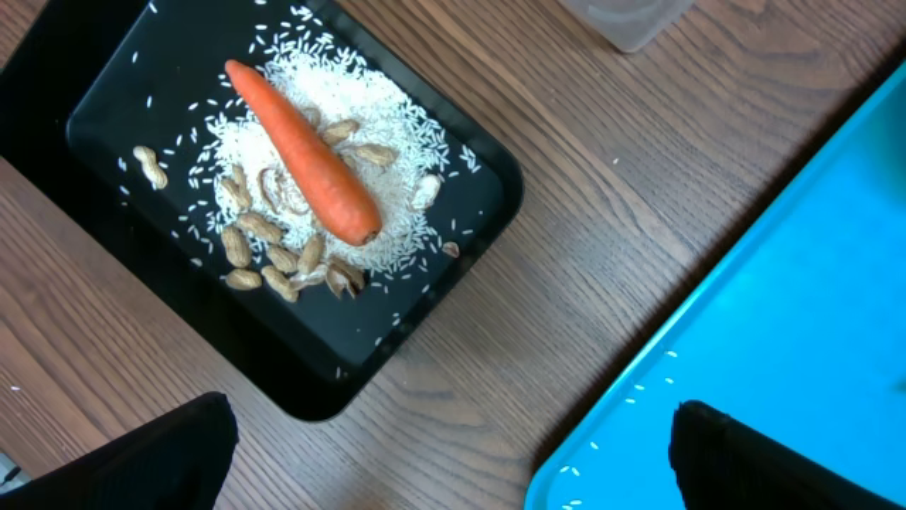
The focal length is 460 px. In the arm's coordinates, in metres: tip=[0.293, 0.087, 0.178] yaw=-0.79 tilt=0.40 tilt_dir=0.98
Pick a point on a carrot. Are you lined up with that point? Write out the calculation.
Carrot: pixel (344, 207)
Going straight down, the gripper lands at: (479, 294)
Gap right in the picture: about -0.069 m
Gap up in the picture: about 0.050 m
Picture right, in the arm's axes = (cos(yaw), sin(yaw)) = (cos(-0.79), sin(-0.79)) = (0.704, -0.710)
Picture up, in the arm's axes = (-sin(yaw), cos(yaw)) = (0.710, 0.704)
Move = gap right * picture right + gap up * picture up = -0.069 * (0.704, -0.710) + 0.050 * (0.710, 0.704) = (-0.013, 0.084) m
Target = tip + move = (0.293, 0.087) + (-0.013, 0.084) = (0.280, 0.171) m
Distance to move = sqrt((-0.013)^2 + 0.084^2) = 0.085 m
Lined up (within 0.02 m)? 0.085 >= 0.02, so no
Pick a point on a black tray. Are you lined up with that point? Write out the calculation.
Black tray: pixel (77, 118)
Going straight down, the gripper lands at: (479, 294)
Gap right in the picture: about -0.256 m
Gap up in the picture: about 0.108 m
Picture right, in the arm's axes = (cos(yaw), sin(yaw)) = (cos(-0.79), sin(-0.79)) = (0.704, -0.710)
Picture up, in the arm's axes = (-sin(yaw), cos(yaw)) = (0.710, 0.704)
Move = gap right * picture right + gap up * picture up = -0.256 * (0.704, -0.710) + 0.108 * (0.710, 0.704) = (-0.104, 0.258) m
Target = tip + move = (0.293, 0.087) + (-0.104, 0.258) = (0.189, 0.345) m
Distance to move = sqrt((-0.104)^2 + 0.258^2) = 0.278 m
Lined up (within 0.02 m)? 0.278 >= 0.02, so no
